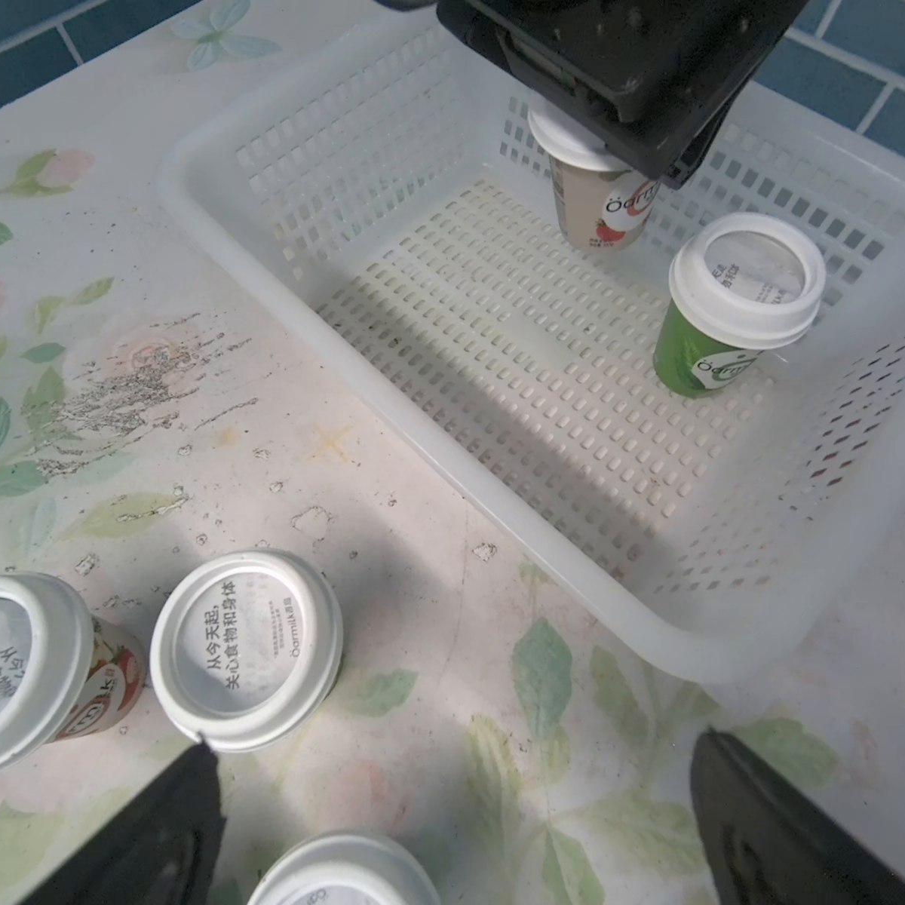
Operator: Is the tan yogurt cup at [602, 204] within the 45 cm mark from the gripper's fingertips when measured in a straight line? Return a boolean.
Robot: true
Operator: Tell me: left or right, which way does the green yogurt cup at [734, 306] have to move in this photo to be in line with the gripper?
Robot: left
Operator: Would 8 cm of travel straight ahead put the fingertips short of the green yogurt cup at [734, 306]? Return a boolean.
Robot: true
